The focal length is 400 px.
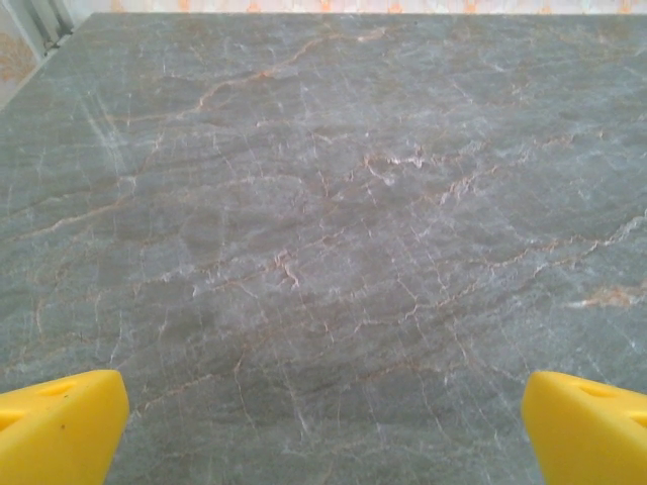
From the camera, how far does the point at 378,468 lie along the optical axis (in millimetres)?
144

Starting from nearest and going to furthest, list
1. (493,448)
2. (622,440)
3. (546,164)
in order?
(622,440), (493,448), (546,164)

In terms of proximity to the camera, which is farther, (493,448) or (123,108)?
(123,108)

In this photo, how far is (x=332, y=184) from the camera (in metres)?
0.235

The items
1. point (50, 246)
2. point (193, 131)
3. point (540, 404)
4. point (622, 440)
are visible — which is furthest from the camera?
point (193, 131)

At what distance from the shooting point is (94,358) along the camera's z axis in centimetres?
17.2

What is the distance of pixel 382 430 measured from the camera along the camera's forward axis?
15.1cm

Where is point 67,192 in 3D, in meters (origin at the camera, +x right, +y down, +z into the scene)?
(-0.151, -0.031, 0.236)

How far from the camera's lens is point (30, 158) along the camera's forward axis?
0.257 m

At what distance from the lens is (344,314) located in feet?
0.598

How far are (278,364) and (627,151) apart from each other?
252 mm

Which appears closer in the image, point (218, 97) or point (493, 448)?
point (493, 448)

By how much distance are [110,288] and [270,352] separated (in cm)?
8.7

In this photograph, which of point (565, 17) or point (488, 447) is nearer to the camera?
point (488, 447)

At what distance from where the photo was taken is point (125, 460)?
14.7cm

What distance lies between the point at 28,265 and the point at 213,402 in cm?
12.8

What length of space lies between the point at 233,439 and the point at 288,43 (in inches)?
12.47

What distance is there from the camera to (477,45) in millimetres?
338

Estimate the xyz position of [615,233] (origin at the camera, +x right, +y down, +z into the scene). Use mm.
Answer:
(157, -5, 208)

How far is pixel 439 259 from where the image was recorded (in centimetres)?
20.0

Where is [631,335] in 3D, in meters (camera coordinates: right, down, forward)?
(0.137, 0.041, 0.173)
